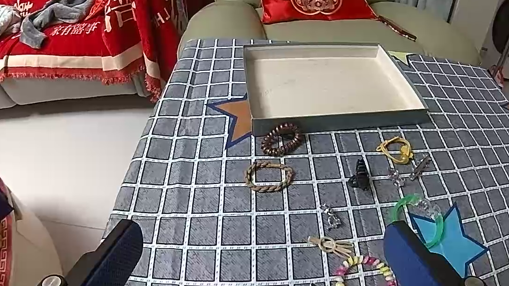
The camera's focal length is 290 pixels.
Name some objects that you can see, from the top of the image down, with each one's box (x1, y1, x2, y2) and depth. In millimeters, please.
- shallow rectangular box: [244, 43, 428, 136], 490 mm
- brown braided bracelet: [261, 123, 303, 157], 407 mm
- black claw clip: [347, 159, 370, 191], 346 mm
- brown braided bracelet: [244, 161, 294, 193], 369 mm
- green bracelet: [390, 194, 444, 249], 342 mm
- silver hair clip: [321, 203, 343, 230], 326 mm
- beige hair clip: [307, 237, 354, 258], 301 mm

